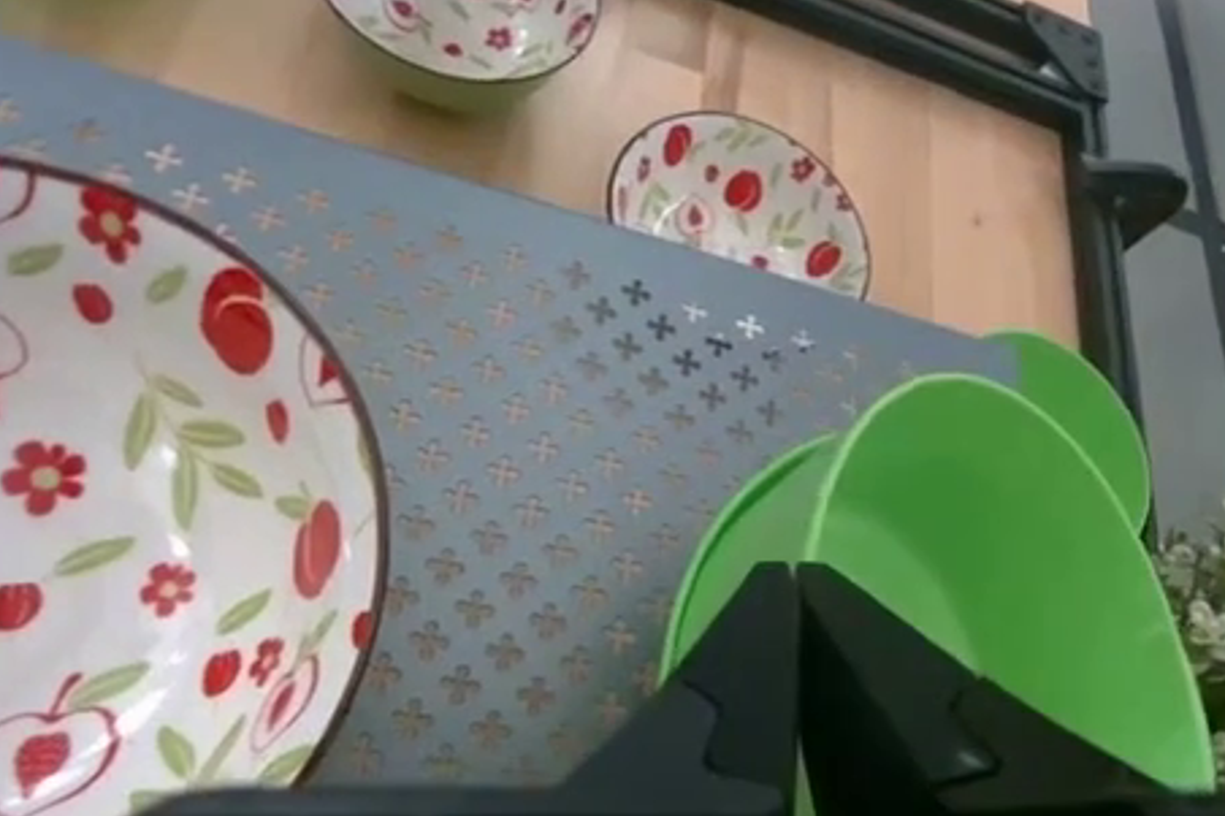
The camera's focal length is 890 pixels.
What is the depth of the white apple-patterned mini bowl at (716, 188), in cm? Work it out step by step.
Real size ≈ 11.7 cm
Opposite edges: (621, 152), (864, 228)
Size in the image = √((864 − 621)² + (228 − 152)²) = 255 px
Distance = focal length × real size / size in the image = 890 × 11.7 / 255 = 40.8 cm
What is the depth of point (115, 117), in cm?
19.8
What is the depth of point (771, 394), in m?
0.237
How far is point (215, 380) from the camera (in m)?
0.155
